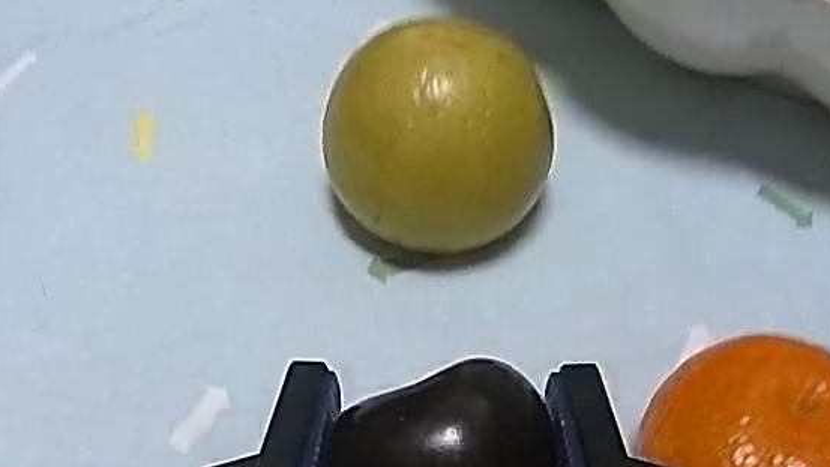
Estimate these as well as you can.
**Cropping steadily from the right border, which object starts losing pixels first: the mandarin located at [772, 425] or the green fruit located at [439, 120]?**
The mandarin.

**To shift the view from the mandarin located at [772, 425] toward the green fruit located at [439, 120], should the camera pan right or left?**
Left.

